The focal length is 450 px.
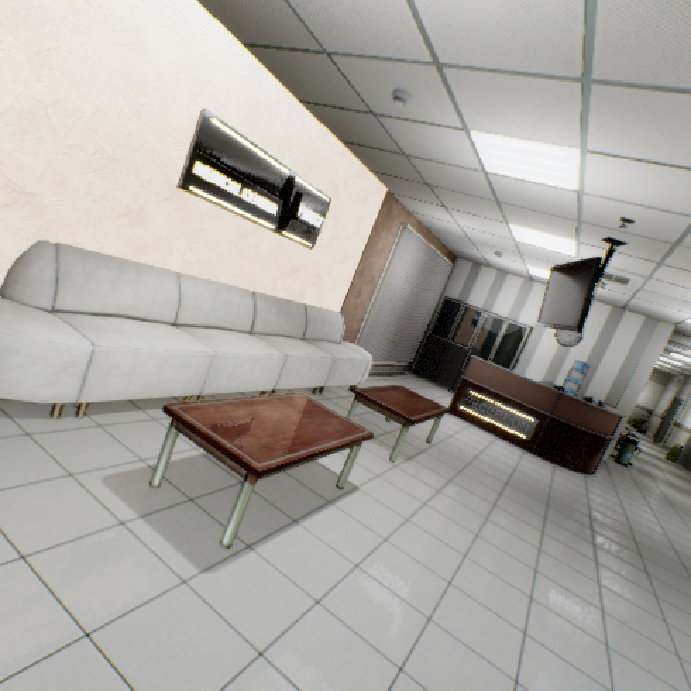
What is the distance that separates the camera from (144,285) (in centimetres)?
398

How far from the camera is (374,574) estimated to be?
2.82 meters

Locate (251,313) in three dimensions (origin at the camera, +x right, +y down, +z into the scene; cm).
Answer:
(-114, -38, 538)

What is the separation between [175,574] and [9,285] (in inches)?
96.0

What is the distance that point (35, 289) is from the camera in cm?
319

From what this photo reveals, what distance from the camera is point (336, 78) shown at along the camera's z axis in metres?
4.09

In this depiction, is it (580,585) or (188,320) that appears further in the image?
(188,320)

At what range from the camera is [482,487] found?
5304 millimetres

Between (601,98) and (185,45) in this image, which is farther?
(185,45)

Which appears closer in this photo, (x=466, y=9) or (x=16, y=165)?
(x=466, y=9)

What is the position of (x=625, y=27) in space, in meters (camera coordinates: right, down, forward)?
(1.39, -1.59, 2.33)

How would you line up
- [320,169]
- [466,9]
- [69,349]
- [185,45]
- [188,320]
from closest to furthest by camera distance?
[466,9] → [69,349] → [185,45] → [188,320] → [320,169]

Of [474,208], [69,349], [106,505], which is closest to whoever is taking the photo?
[106,505]

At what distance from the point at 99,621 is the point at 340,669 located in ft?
3.48

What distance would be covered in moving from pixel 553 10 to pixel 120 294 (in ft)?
11.6

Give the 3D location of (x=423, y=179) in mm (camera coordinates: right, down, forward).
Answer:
(1062, -2281, 6274)

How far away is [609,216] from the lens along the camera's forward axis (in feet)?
16.5

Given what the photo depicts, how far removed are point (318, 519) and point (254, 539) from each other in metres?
0.62

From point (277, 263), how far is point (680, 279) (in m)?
5.52

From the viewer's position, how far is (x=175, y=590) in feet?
6.81

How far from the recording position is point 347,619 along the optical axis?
2.35 metres

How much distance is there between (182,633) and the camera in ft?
6.14

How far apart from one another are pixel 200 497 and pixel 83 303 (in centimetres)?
185
